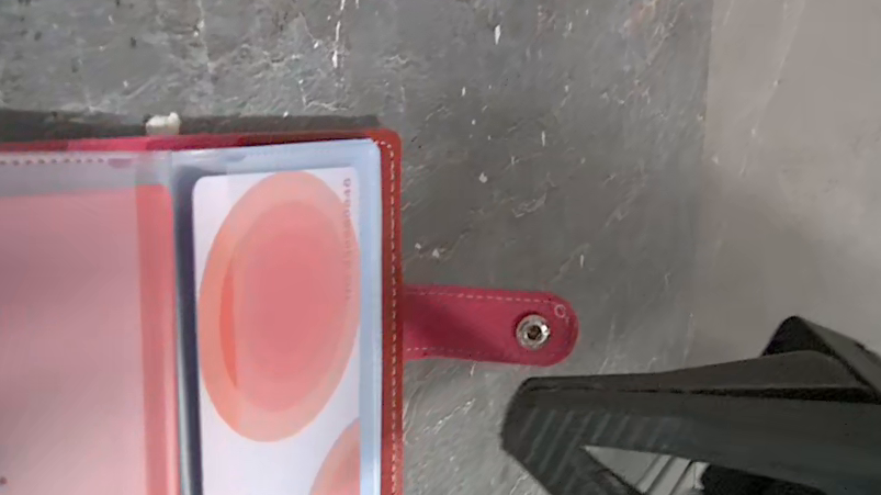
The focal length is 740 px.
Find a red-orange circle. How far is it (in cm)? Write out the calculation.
Position in the image: (282, 260)
Opposite edges: (278, 173), (278, 438)
Size in pixels = 438 - 173 = 265 px
Real size ~ 5.3 cm
Distance = focal length * real size / size in pixels = 740 * 5.3 / 265 = 14.8 cm
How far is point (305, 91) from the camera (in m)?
0.17
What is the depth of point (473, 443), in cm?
26.8
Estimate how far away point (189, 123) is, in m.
0.15
